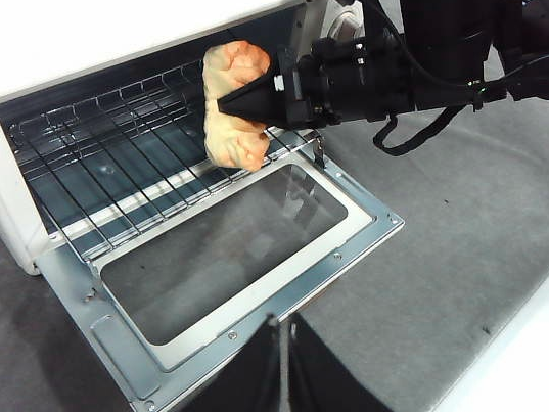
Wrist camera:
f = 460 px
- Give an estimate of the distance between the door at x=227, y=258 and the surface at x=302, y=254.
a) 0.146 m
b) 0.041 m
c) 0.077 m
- c
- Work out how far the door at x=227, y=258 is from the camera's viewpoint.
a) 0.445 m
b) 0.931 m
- a
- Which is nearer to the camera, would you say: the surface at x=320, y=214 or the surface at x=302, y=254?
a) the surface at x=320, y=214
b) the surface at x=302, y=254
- b
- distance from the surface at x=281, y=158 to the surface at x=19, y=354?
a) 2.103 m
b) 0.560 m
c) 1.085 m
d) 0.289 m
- d
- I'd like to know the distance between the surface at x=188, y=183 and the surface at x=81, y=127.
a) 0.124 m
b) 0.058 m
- a
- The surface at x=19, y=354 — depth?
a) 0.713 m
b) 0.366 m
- b
